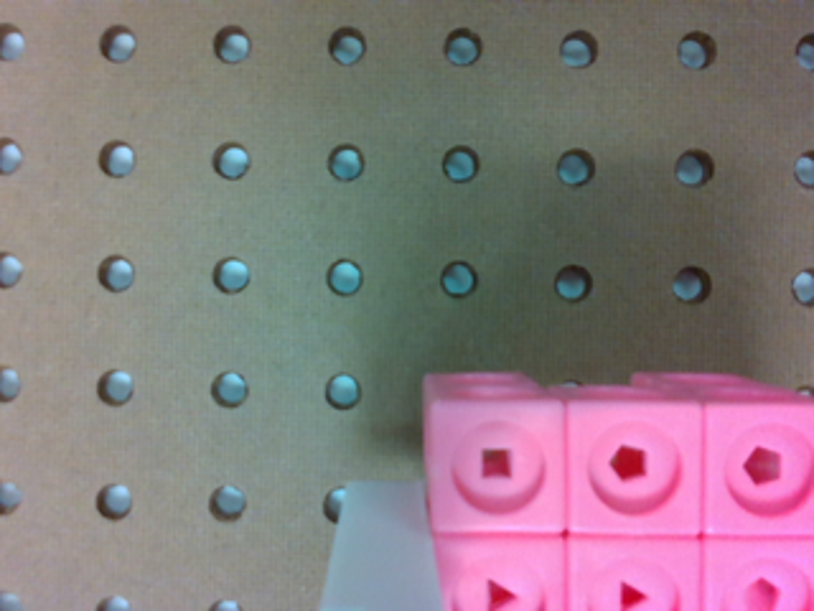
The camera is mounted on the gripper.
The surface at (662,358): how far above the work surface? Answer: 0 millimeters.
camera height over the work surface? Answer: 173 millimeters.
